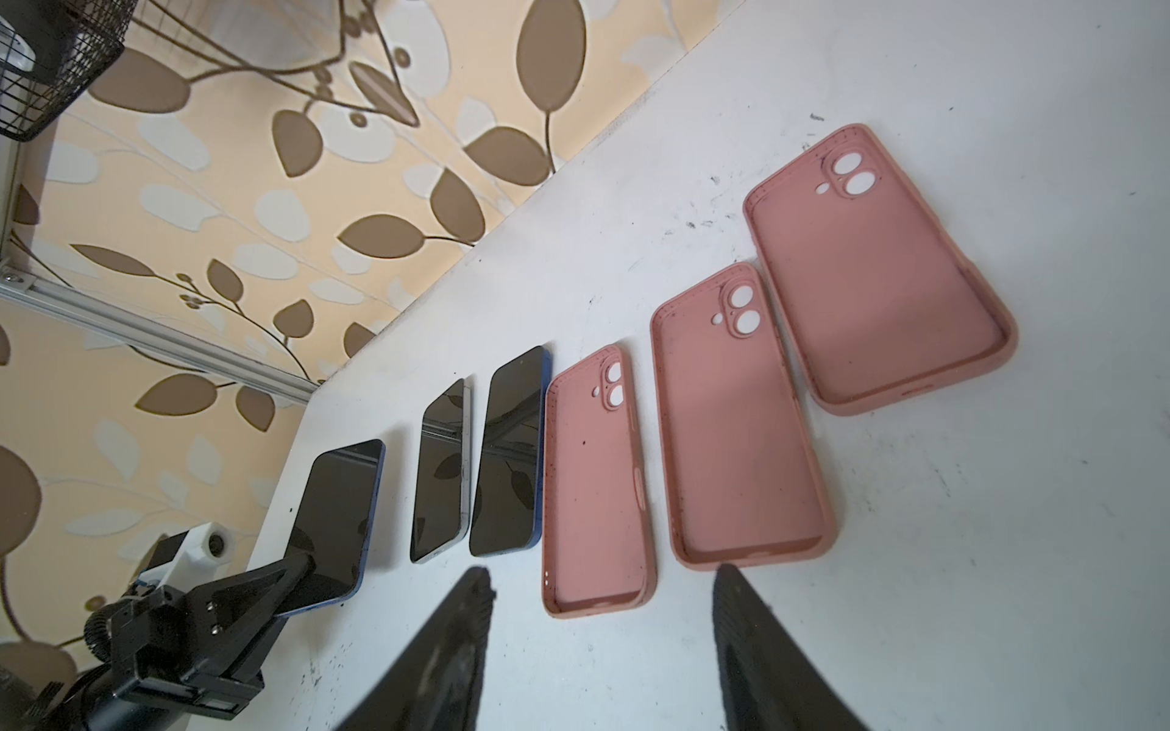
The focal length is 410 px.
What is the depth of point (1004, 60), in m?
0.20
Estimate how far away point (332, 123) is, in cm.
46.9
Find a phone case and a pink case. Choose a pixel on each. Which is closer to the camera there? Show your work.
Phone case: at (899, 323), depth ≈ 18.1 cm
Pink case: at (599, 546), depth ≈ 23.8 cm
Comparison: 18.1 < 23.8
Closer: phone case
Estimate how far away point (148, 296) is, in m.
0.64
